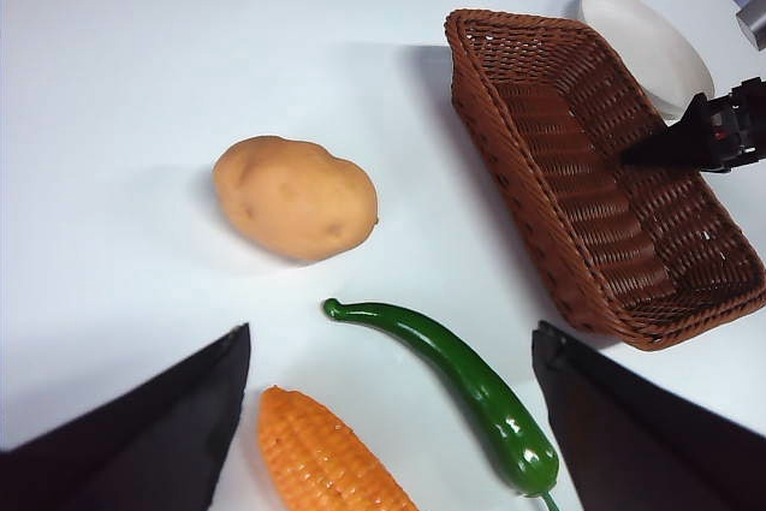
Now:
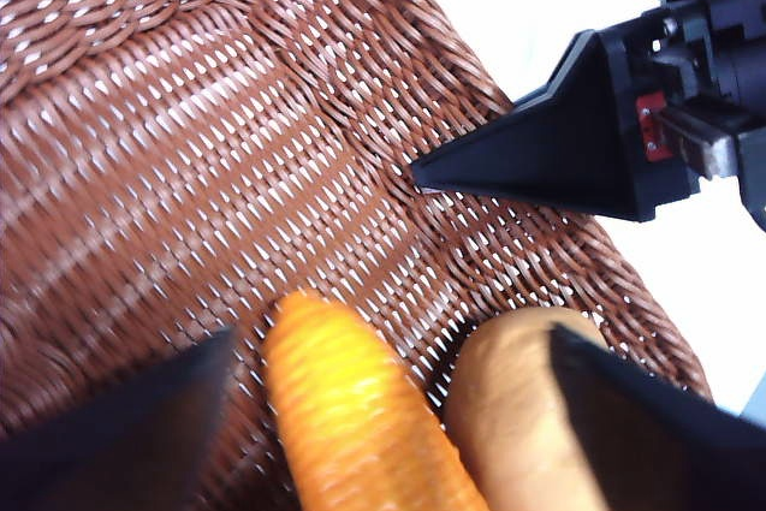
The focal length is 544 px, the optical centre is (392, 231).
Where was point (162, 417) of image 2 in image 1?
on the gripper
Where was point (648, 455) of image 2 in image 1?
on the gripper
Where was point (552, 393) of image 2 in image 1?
on the gripper
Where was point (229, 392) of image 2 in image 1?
on the gripper
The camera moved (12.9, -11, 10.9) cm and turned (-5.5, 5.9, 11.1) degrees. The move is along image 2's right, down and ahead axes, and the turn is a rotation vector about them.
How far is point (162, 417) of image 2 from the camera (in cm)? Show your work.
Same point in image 1: it moves with the camera, so can't triangulate
Estimated depth ≈ 7.5 cm
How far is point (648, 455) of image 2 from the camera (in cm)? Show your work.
Same point in image 1: it moves with the camera, so can't triangulate
Estimated depth ≈ 5.9 cm
